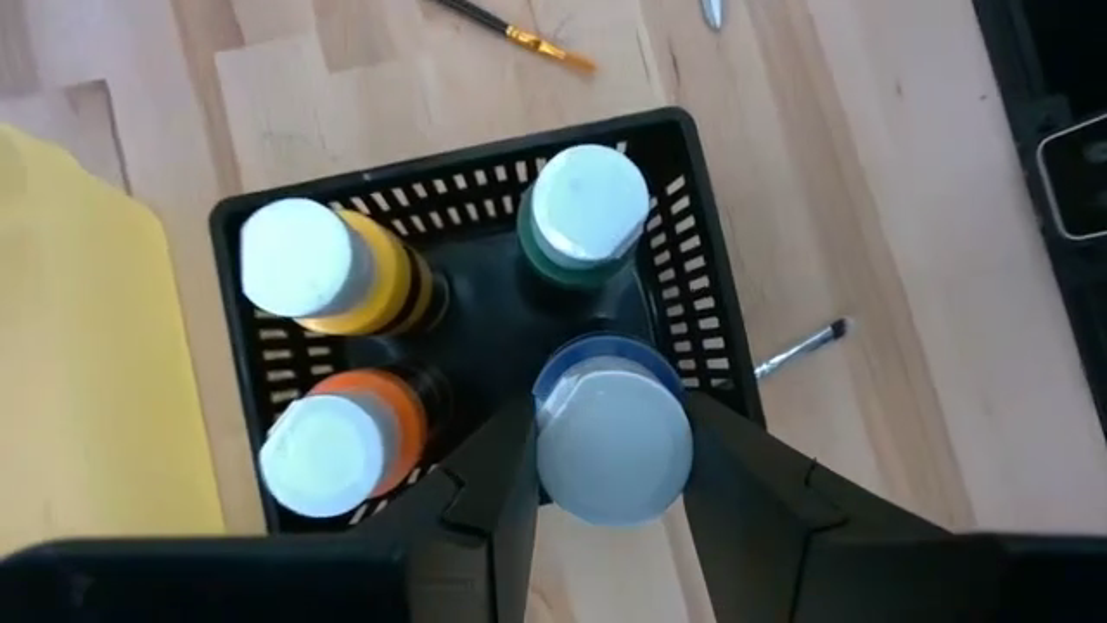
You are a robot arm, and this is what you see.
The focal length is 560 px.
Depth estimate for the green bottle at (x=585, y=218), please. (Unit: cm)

I'd say 12.6 centimetres.

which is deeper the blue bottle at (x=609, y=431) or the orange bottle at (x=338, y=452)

the orange bottle

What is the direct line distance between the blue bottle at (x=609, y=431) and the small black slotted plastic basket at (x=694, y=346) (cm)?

It comes to 11.5 centimetres.

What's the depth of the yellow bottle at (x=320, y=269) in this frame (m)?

Its depth is about 0.123 metres.

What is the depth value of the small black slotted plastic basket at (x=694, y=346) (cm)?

About 20.0 centimetres.

